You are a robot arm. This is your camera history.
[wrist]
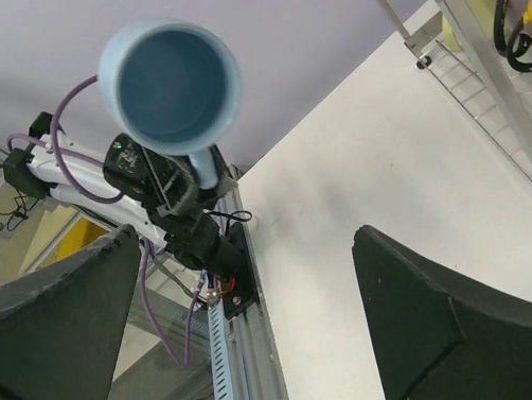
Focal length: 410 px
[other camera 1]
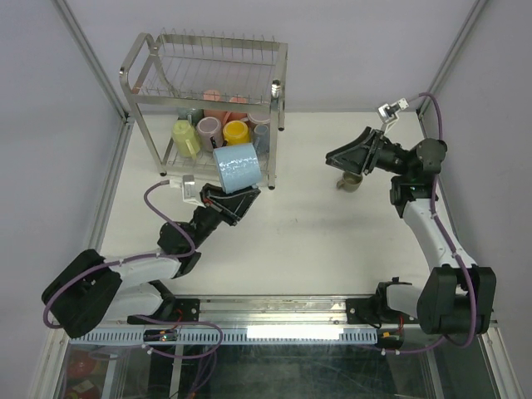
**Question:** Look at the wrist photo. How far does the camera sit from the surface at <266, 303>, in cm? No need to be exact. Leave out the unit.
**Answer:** 63

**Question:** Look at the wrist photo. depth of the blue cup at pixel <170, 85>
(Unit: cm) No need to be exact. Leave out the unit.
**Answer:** 32

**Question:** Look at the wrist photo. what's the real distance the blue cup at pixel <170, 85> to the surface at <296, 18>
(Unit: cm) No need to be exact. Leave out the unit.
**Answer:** 59

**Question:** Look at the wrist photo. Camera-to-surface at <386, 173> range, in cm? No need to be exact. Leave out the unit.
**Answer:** 60

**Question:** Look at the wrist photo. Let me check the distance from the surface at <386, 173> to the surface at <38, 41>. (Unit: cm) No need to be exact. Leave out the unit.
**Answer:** 67

